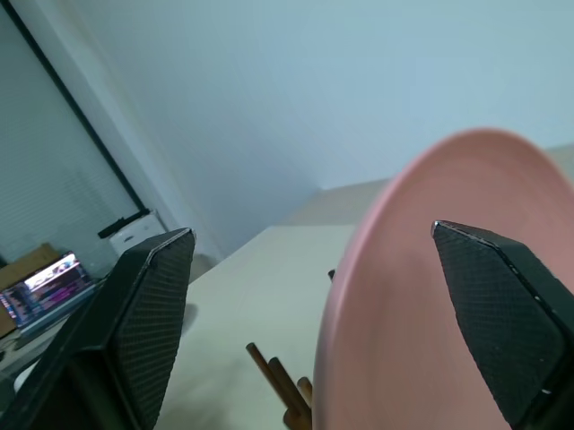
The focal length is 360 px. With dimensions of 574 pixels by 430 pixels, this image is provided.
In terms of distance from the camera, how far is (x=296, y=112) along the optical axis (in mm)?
832

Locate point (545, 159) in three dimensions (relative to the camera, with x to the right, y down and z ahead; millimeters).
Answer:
(117, -25, 155)

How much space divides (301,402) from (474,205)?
20.6cm

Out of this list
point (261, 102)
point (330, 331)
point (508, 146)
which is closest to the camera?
point (330, 331)

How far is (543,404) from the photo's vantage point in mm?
63

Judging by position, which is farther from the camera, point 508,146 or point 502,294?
point 508,146

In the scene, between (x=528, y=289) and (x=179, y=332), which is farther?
(x=179, y=332)

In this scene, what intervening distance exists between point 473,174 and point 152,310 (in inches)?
5.12

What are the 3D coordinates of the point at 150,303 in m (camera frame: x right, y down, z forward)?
(-0.026, 0.018, 0.070)

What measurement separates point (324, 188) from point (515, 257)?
0.837 m

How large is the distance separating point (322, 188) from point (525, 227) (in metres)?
0.756

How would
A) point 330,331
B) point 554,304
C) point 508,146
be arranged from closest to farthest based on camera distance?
1. point 554,304
2. point 330,331
3. point 508,146

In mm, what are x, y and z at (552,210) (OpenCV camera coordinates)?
(123, -2, 159)

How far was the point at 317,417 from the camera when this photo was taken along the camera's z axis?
0.081m

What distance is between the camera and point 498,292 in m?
0.074

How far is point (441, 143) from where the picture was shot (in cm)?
12.5

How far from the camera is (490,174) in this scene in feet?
0.477

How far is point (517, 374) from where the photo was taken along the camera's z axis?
0.228ft

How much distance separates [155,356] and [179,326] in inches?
0.62

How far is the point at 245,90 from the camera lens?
90.8 cm

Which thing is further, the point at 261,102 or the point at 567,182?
the point at 261,102

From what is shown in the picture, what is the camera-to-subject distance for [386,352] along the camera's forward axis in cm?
8.0
